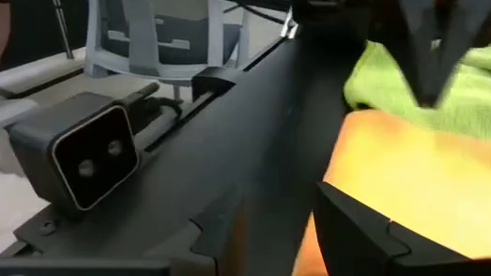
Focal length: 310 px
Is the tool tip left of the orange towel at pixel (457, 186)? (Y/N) Y
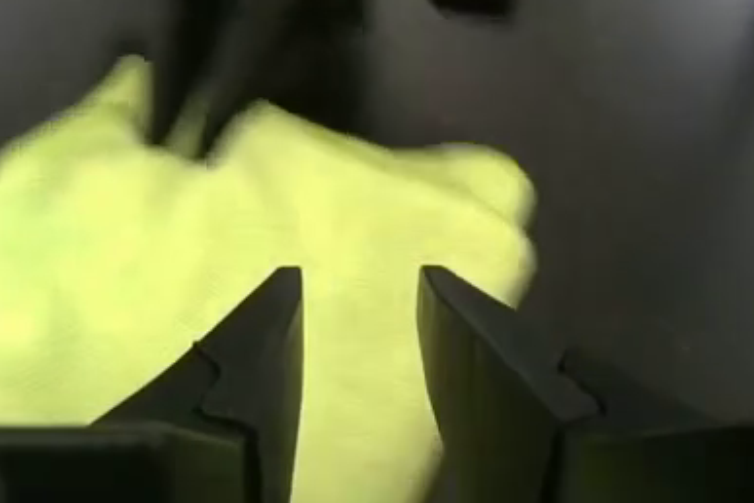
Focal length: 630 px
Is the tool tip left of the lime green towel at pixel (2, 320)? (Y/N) N
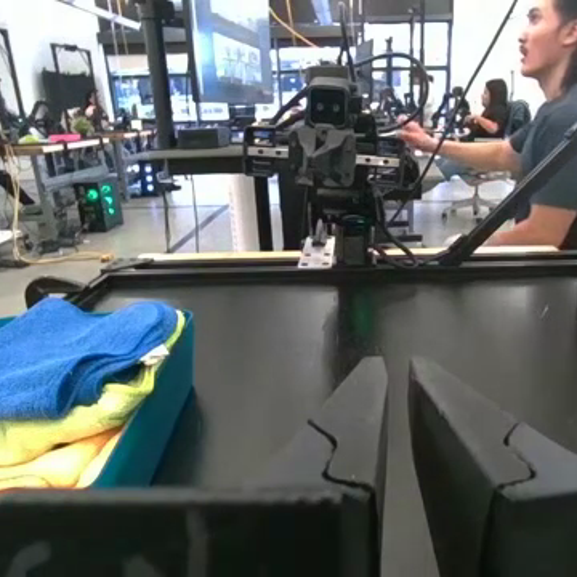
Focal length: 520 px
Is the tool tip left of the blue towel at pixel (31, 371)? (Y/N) N
